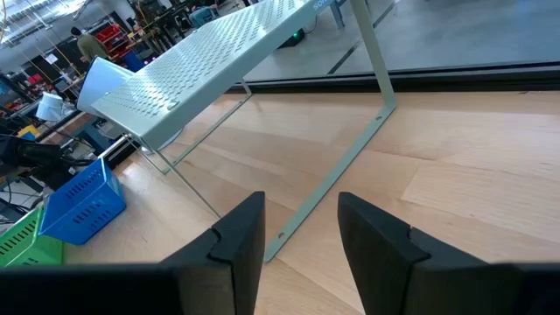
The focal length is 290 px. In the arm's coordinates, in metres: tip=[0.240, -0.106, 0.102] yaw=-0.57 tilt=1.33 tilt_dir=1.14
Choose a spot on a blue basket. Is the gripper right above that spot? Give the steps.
Blue basket: pixel (86, 204)
Spot straight below the gripper: below the image
Gap right in the image ≈ -0.374 m
Gap up in the image ≈ 0.219 m
Image right, in the arm's axes = (cos(yaw), sin(yaw)) = (cos(-0.57), sin(-0.57)) = (0.842, -0.540)
Image up, in the arm's axes = (-sin(yaw), cos(yaw)) = (0.540, 0.842)
Move = gap right × image right + gap up × image up = -0.374 × (0.842, -0.540) + 0.219 × (0.540, 0.842) = (-0.197, 0.386) m
Target = tip + move = (0.240, -0.106) + (-0.197, 0.386) = (0.043, 0.280) m
Distance to move = √((-0.197)² + 0.386²) = 0.433 m
Lined up (within 0.02 m)? 0.433 ≥ 0.02, so no
